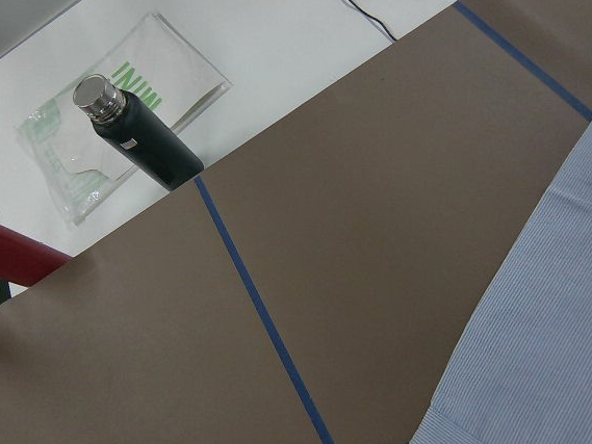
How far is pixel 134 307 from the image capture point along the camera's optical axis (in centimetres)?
58.7

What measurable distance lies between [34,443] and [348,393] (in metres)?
0.373

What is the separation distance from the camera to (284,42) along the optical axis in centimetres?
82.4

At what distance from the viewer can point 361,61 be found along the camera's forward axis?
75.6 centimetres

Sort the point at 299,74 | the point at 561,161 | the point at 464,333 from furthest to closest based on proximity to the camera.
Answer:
the point at 299,74 > the point at 561,161 > the point at 464,333

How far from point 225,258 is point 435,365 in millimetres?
261

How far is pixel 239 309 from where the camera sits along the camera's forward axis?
1.779 feet

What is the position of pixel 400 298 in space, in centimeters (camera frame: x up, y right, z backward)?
(-7.8, 10.5, -49.0)

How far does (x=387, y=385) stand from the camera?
0.463m

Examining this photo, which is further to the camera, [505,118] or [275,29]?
[275,29]

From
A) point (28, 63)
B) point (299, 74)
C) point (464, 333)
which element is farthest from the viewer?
point (28, 63)

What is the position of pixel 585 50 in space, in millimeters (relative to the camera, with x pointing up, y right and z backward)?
(189, 318, -529)

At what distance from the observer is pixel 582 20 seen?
54.5 centimetres

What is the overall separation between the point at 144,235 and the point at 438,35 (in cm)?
44.9

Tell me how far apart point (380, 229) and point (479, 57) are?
24.1 centimetres

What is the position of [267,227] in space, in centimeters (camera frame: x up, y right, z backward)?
(-0.6, -3.3, -57.1)

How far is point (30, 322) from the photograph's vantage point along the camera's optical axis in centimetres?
62.8

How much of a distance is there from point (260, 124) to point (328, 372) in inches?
16.87

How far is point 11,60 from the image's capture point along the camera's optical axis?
1.059 metres

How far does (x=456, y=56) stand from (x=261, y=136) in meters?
0.257

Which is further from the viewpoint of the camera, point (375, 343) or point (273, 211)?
point (273, 211)

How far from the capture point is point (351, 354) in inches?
19.08

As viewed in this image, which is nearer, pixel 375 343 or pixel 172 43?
pixel 375 343
